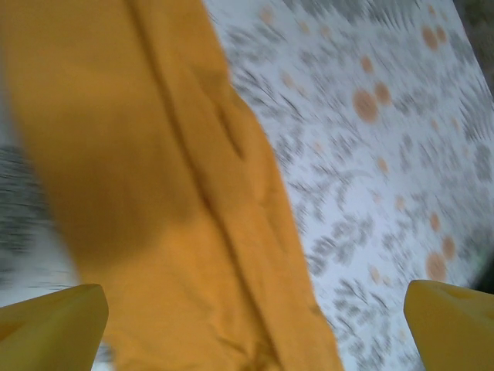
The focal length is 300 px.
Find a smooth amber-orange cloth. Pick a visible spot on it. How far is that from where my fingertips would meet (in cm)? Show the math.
Where the fingertips would meet: pixel (255, 296), depth ≈ 9.4 cm
Smooth amber-orange cloth: pixel (153, 160), depth ≈ 18.7 cm
Forward = object depth − fingertip depth = 18.7 − 9.4 = 9.3 cm
Right of the fingertips ≈ -6.2 cm
Down from the fingertips ≈ -5.0 cm
Total distance = √(forward² + right² + down²) = √(9.3² + (-6.2)² + (-5.0)²) = 12.2 cm
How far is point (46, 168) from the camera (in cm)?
16.3
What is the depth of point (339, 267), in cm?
26.5
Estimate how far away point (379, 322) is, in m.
0.279
